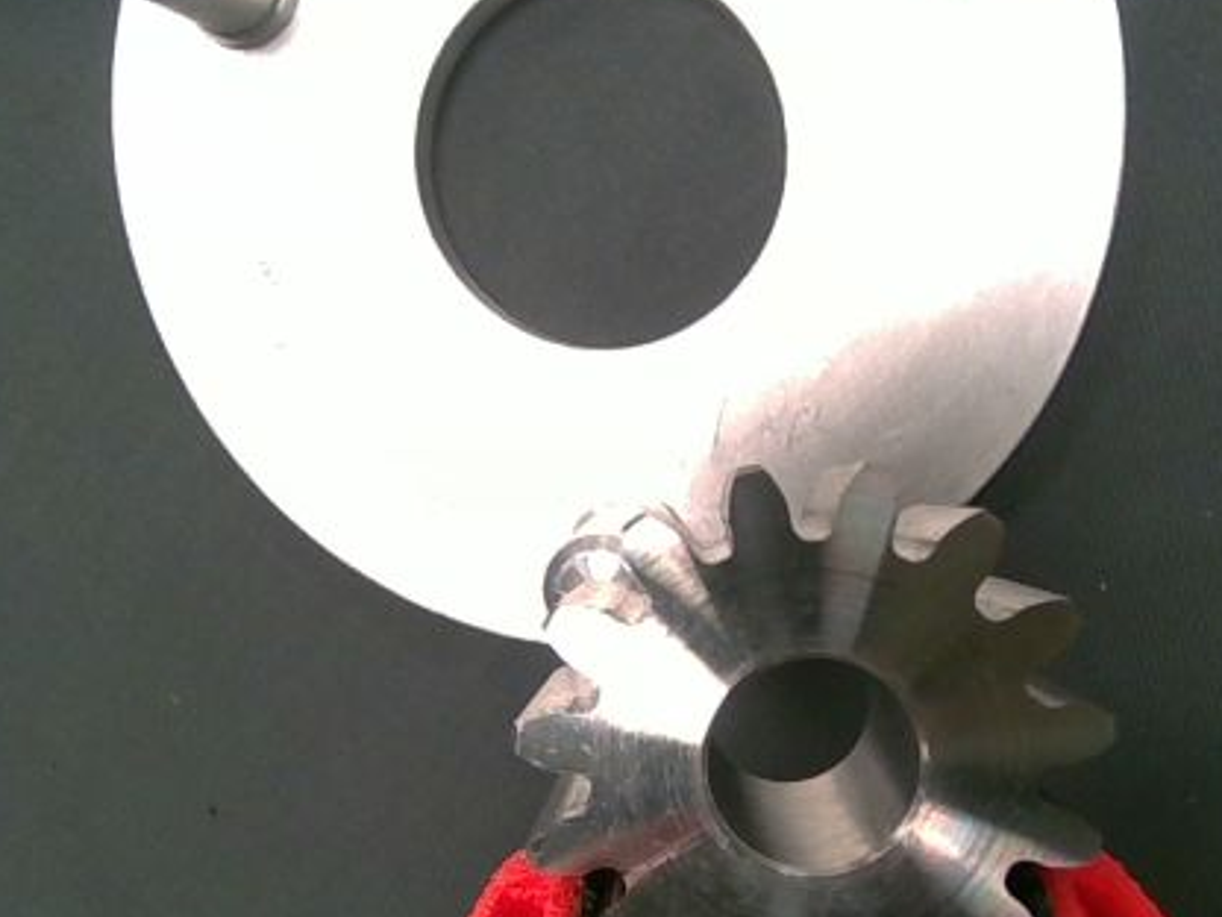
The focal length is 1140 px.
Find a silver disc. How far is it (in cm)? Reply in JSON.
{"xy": [439, 442], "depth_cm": 16.1}
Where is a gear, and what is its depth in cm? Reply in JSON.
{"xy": [791, 839], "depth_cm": 8.3}
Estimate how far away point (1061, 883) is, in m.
0.079
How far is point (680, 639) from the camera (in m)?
0.079
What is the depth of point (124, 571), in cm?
17.6
